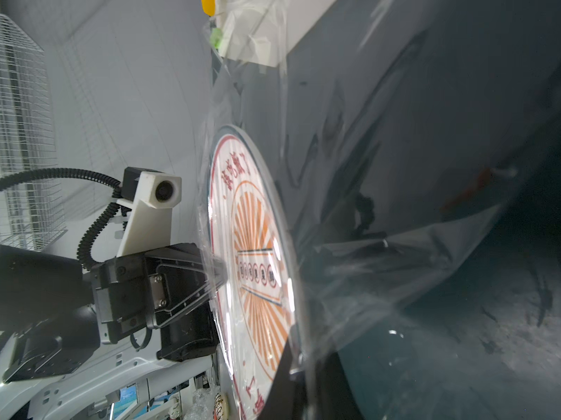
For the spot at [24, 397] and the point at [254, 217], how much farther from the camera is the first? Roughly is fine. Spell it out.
Seventeen centimetres

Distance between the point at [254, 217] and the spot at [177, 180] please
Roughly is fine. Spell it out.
Twelve centimetres

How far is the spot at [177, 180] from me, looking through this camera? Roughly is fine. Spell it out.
Twenty-three centimetres

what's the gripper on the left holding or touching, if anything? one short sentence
it's at the clear plastic packaging with a round printed label.

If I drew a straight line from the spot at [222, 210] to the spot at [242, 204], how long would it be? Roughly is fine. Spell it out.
Three centimetres

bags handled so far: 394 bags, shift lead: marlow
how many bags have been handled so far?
394 bags

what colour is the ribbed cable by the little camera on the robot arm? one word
black

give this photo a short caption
robot arm at a clear plastic bag

